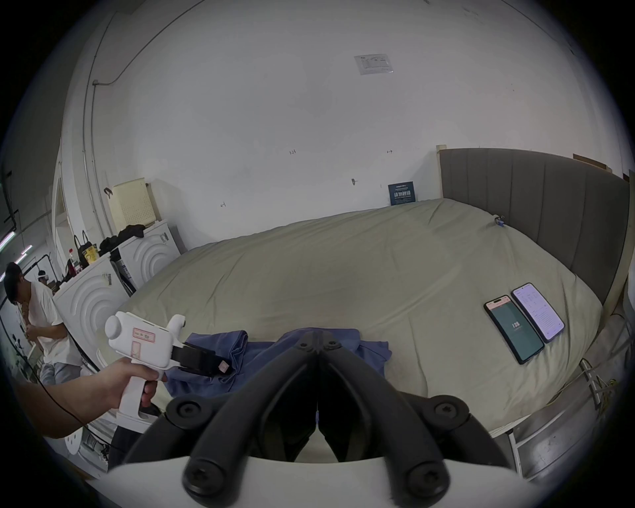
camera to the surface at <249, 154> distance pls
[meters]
1.129 meters

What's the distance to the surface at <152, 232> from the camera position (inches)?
45.0 inches

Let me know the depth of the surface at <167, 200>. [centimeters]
134.6 centimeters

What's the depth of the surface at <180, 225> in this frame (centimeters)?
144.8 centimeters

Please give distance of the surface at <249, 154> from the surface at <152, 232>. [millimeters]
1015 millimeters

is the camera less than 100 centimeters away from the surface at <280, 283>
Yes

